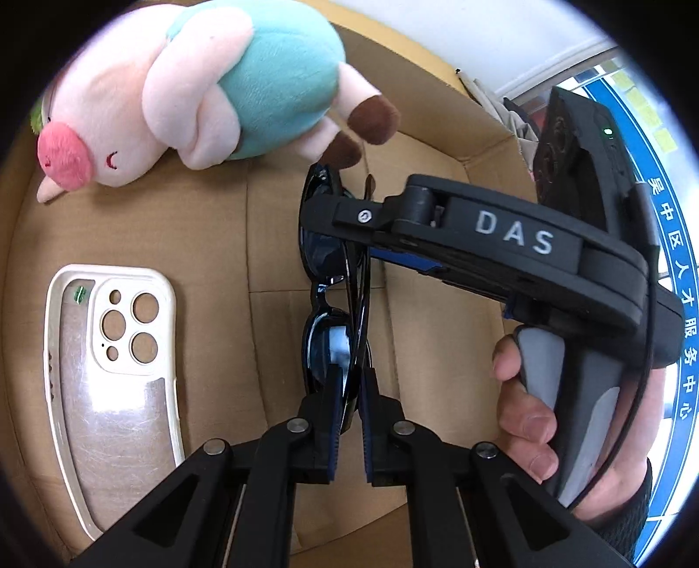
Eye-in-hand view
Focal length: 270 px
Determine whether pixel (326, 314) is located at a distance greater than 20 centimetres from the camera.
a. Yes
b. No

b

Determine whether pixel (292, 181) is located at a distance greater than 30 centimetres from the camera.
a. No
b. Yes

a

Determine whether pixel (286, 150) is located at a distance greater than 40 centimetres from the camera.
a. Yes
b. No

b

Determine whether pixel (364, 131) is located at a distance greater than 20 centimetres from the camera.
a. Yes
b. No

b

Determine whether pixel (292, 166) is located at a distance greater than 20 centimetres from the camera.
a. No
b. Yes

a

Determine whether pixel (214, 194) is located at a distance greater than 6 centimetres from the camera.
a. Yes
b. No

a

